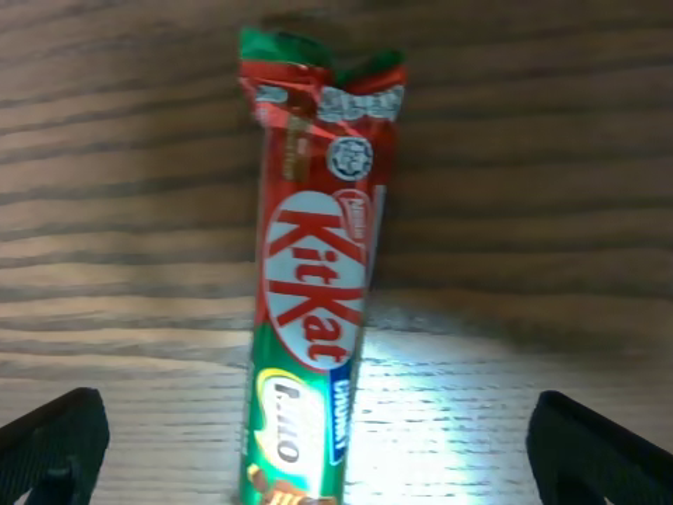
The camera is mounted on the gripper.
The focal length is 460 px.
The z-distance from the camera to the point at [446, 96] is eleven centimetres.
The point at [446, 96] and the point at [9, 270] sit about thirteen centimetres from each other.
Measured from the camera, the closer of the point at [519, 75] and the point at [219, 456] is the point at [519, 75].
